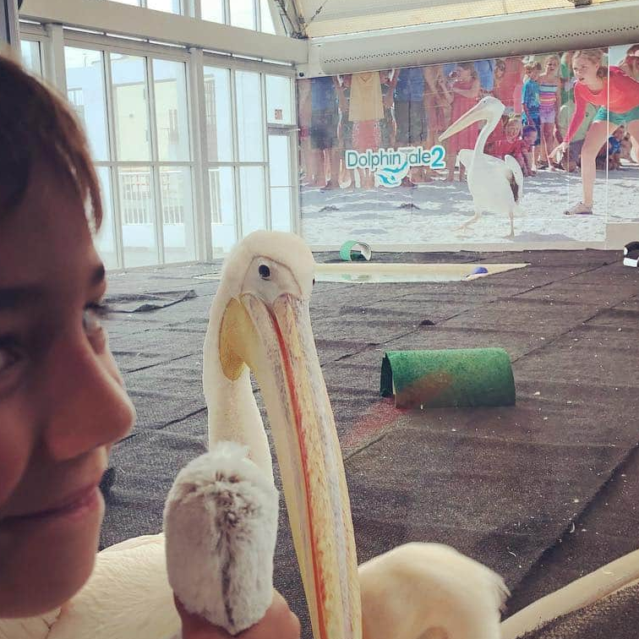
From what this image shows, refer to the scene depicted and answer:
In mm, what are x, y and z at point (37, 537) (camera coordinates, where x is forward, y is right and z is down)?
(434, -140, 109)

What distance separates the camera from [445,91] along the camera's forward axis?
40.3ft

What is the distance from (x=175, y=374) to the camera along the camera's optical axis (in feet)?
13.0

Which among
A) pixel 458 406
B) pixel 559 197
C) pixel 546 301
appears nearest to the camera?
pixel 458 406

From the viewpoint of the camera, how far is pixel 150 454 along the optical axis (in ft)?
8.89

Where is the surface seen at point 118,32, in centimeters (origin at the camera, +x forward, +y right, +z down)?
(973, -218, -310)

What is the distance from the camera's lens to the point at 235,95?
1188cm

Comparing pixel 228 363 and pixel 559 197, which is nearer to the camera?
pixel 228 363

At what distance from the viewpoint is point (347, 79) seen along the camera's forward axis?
12.7 m

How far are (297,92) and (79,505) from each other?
12.9m

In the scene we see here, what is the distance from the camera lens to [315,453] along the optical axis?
3.18 feet

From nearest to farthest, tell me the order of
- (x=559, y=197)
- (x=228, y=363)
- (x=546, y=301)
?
1. (x=228, y=363)
2. (x=546, y=301)
3. (x=559, y=197)

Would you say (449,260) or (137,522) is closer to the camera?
(137,522)

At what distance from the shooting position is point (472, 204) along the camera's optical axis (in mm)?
12517

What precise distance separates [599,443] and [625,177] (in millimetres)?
9734

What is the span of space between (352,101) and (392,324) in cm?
824

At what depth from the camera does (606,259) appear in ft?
31.2

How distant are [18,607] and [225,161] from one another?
11.8 metres

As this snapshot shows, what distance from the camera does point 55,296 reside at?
43cm

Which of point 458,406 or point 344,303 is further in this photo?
point 344,303

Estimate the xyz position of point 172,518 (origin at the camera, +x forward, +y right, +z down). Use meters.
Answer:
(0.57, -0.09, 0.13)

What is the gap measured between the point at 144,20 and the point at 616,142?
6090 mm

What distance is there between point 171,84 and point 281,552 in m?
9.98
